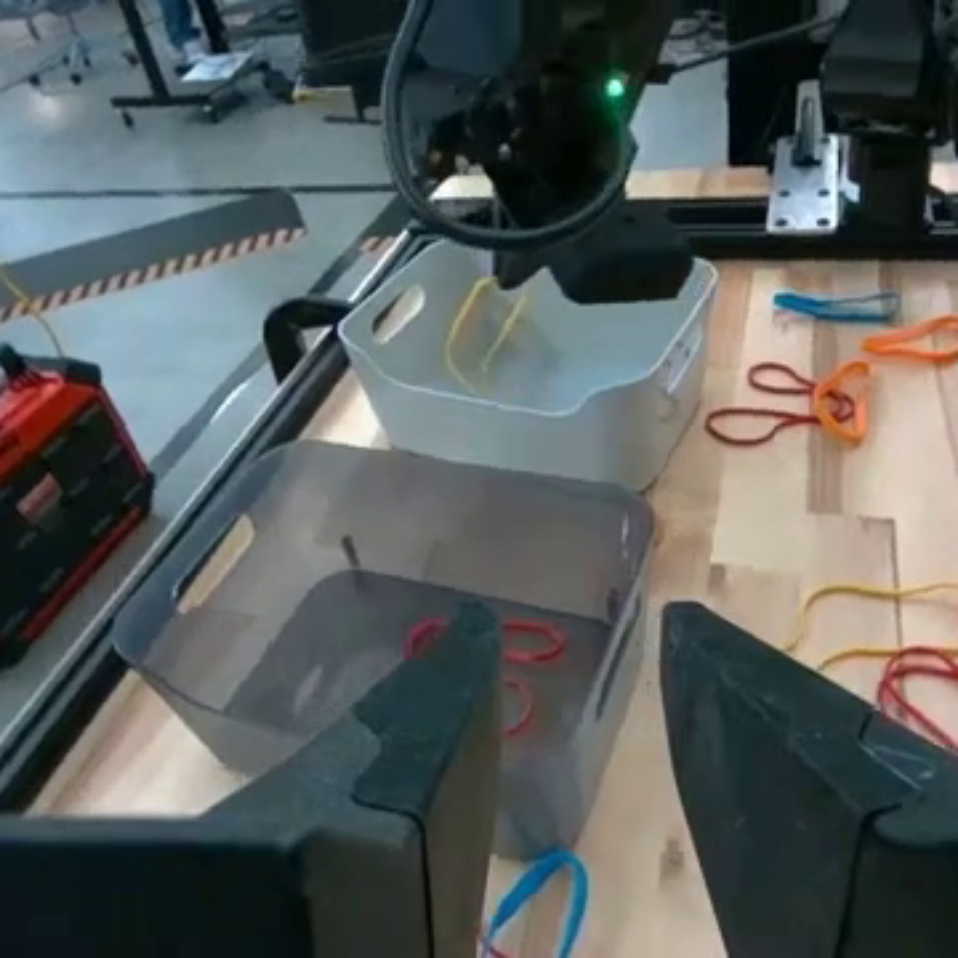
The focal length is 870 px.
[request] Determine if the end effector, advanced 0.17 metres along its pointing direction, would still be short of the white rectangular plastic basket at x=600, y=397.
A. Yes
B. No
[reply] A
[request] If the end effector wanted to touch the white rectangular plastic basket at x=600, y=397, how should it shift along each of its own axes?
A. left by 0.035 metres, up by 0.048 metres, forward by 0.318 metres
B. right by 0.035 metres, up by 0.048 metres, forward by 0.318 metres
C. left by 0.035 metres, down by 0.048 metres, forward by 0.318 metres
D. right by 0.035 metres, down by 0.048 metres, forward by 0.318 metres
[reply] D
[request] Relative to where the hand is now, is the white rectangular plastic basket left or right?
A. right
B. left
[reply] A
